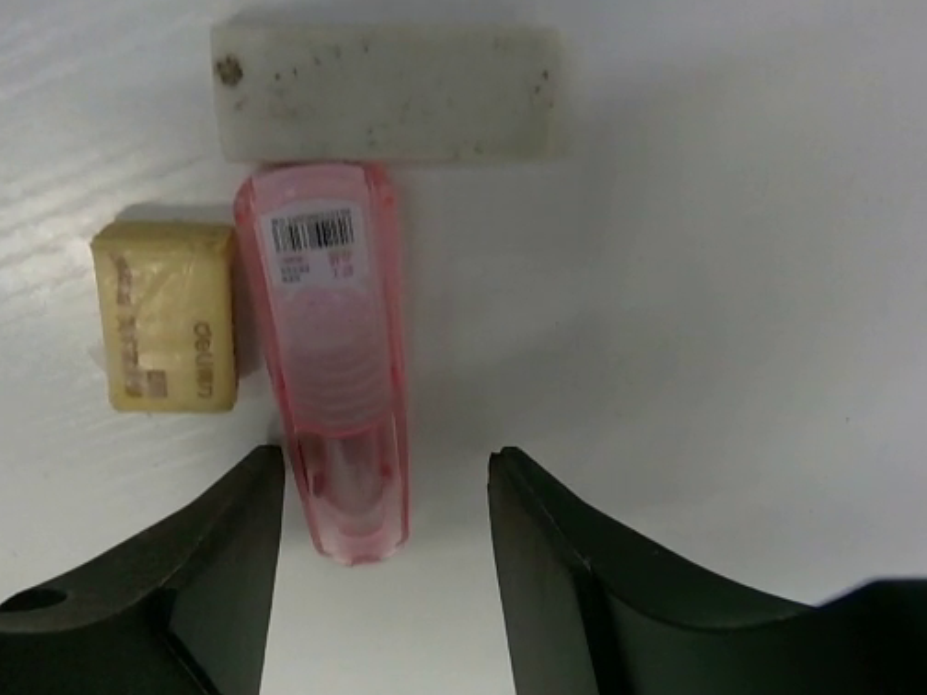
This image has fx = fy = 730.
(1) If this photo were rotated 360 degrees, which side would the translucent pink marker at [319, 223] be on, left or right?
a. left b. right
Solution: a
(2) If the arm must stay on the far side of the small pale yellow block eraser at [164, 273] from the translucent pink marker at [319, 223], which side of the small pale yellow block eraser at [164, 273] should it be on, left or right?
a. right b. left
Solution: b
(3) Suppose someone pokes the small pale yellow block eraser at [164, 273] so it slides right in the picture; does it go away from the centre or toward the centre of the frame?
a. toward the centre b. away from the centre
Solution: a
